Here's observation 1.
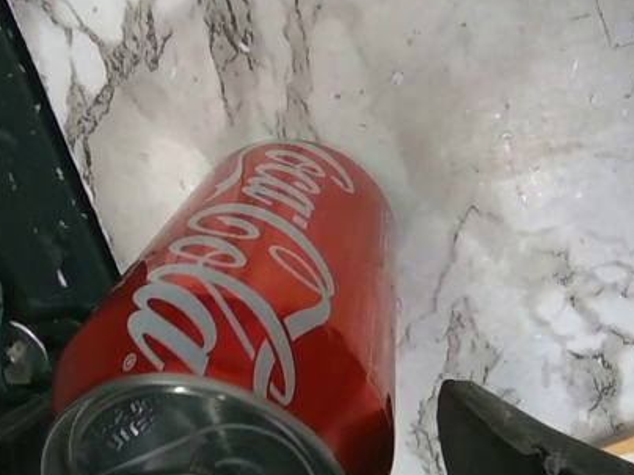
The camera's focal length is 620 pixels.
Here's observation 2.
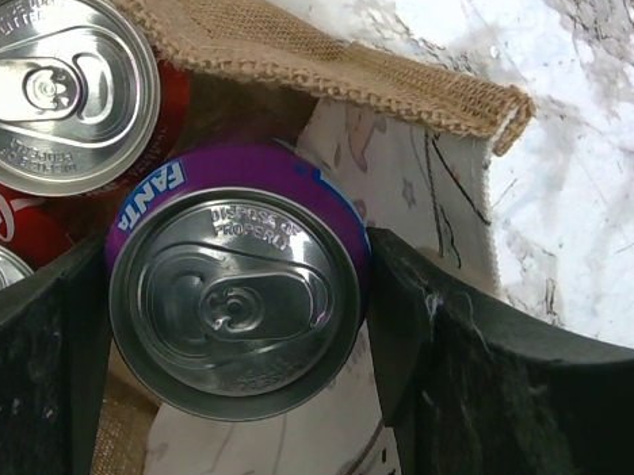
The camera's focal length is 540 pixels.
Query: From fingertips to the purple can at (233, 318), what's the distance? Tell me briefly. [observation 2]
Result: Around 3.7 centimeters to the purple can at (233, 318).
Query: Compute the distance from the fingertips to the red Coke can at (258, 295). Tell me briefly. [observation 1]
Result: 5.2 centimeters in a straight line.
